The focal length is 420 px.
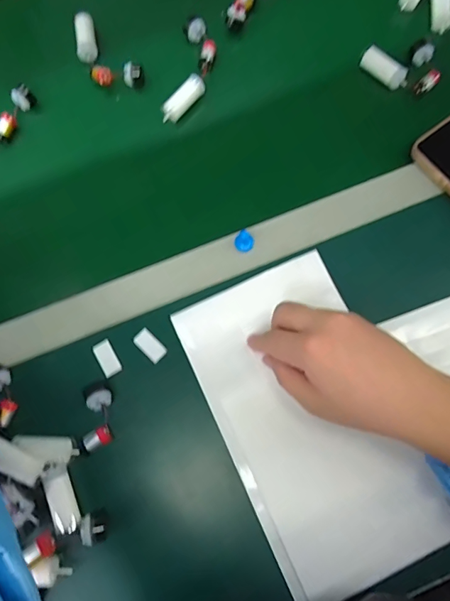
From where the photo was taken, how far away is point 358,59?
0.475 m

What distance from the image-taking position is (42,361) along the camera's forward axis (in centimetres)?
38.6

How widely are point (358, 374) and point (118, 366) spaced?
8.32 inches

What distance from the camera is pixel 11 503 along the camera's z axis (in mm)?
327

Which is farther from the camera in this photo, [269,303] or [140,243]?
[140,243]

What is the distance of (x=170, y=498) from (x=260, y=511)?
3.08 inches

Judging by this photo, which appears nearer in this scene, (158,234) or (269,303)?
(269,303)

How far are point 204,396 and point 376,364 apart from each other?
15.3cm

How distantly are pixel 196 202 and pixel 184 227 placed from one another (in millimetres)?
41

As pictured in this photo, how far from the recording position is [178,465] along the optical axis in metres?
0.364

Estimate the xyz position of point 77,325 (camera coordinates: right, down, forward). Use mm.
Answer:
(-140, 23, 396)

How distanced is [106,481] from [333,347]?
0.228 metres

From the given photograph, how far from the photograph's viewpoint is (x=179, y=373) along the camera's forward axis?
379 millimetres

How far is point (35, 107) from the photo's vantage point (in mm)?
476

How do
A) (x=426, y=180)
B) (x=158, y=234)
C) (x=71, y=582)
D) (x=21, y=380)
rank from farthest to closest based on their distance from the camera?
(x=158, y=234)
(x=426, y=180)
(x=21, y=380)
(x=71, y=582)

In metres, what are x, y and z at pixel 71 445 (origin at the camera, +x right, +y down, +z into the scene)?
(-0.128, 0.120, 0.349)

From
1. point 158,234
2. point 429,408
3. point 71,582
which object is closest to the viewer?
point 429,408

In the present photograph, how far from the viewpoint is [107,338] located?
0.389 m

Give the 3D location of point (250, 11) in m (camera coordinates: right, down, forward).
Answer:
(0.029, -0.338, 0.492)

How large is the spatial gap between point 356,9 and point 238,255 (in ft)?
1.158

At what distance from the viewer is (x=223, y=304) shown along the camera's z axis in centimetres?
38.6

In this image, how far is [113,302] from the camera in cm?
39.9

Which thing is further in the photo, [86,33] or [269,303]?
[86,33]
